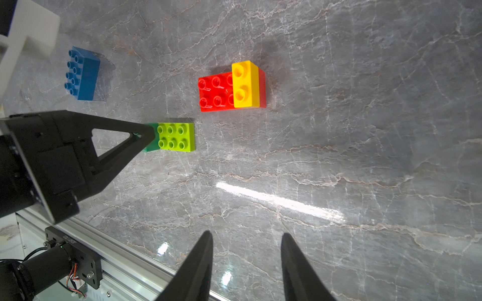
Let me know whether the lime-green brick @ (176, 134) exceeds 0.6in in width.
Yes

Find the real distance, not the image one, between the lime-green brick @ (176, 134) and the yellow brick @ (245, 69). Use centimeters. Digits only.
11.5

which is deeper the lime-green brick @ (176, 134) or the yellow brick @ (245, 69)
lime-green brick

